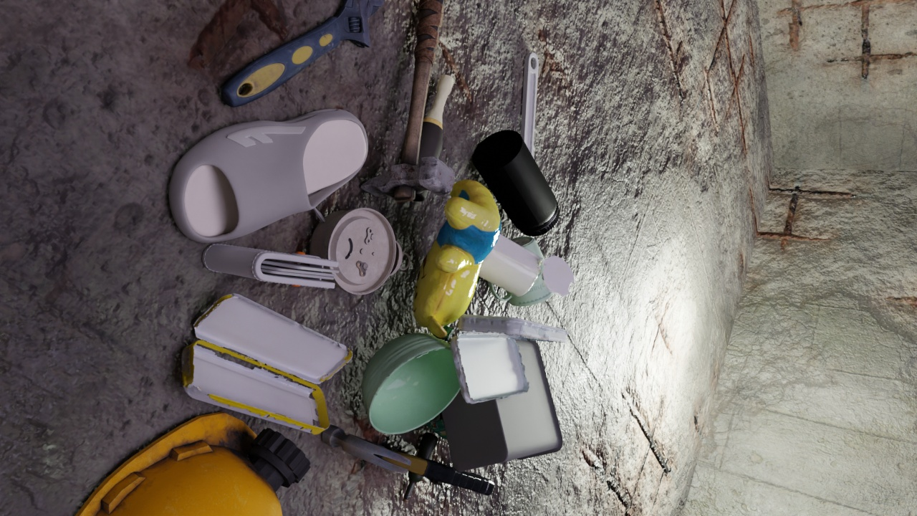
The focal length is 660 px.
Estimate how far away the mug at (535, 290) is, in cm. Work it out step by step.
Edges: (520, 236), (520, 306)
Actual size ~ 12.1 cm
Apparent size = 306 - 236 = 70 px
Depth = focal length * actual size / apparent size = 660 * 12.1 / 70 = 114.1 cm
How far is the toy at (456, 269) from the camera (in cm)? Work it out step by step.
Edges: (486, 186), (428, 330)
Actual size ~ 20.5 cm
Apparent size = sqrt((486 - 428)**2 + (330 - 186)**2) = 155 px
Depth = focal length * actual size / apparent size = 660 * 20.5 / 155 = 87.3 cm
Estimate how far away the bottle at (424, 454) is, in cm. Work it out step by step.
Edges: (427, 432), (407, 499)
Actual size ~ 10.7 cm
Apparent size = sqrt((427 - 407)**2 + (499 - 432)**2) = 70 px
Depth = focal length * actual size / apparent size = 660 * 10.7 / 70 = 100.9 cm
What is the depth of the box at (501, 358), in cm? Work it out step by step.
Edges: (450, 339), (567, 339)
Actual size ~ 16.1 cm
Apparent size = 567 - 450 = 117 px
Depth = focal length * actual size / apparent size = 660 * 16.1 / 117 = 90.8 cm
